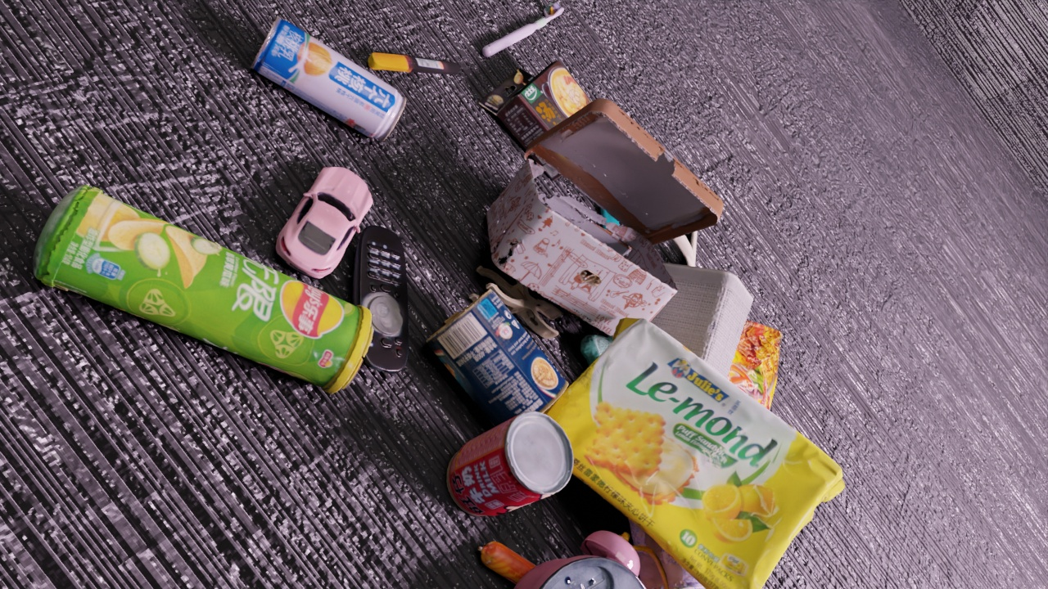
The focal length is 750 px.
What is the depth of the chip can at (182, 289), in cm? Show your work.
Edge pixels: (42, 227), (367, 351)
Physical size across the line of sight ≈ 24.7 cm
Apparent size = sqrt((367 - 42)^2 + (351 - 227)^2) = 348 px
Depth = focal length * physical size / apparent size = 750 * 24.7 / 348 = 53.2 cm
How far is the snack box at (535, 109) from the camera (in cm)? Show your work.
Edge pixels: (502, 124), (571, 73)
Physical size across the line of sight ≈ 10.2 cm
Apparent size = sqrt((571 - 502)^2 + (124 - 73)^2) = 86 px
Depth = focal length * physical size / apparent size = 750 * 10.2 / 86 = 89.0 cm
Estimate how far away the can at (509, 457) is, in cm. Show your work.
Edge pixels: (450, 496), (568, 437)
Physical size across the line of sight ≈ 10.6 cm
Apparent size = sqrt((568 - 450)^2 + (496 - 437)^2) = 132 px
Depth = focal length * physical size / apparent size = 750 * 10.6 / 132 = 60.2 cm
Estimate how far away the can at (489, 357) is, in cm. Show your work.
Edge pixels: (461, 311), (542, 411)
Physical size across the line of sight ≈ 11.3 cm
Apparent size = sqrt((542 - 461)^2 + (411 - 311)^2) = 129 px
Depth = focal length * physical size / apparent size = 750 * 11.3 / 129 = 65.7 cm
